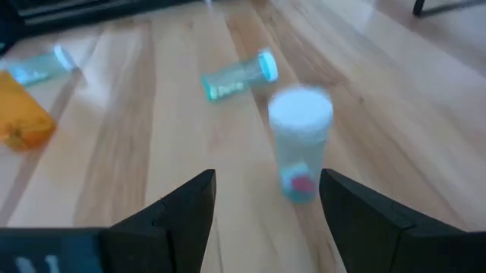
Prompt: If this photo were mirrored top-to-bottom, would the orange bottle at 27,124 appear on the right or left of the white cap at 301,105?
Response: left

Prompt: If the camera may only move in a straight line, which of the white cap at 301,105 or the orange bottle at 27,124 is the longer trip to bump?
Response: the orange bottle

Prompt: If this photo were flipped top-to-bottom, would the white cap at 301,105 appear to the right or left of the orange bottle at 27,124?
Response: right

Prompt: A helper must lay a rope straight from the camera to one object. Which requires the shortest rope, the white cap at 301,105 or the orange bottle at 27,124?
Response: the white cap

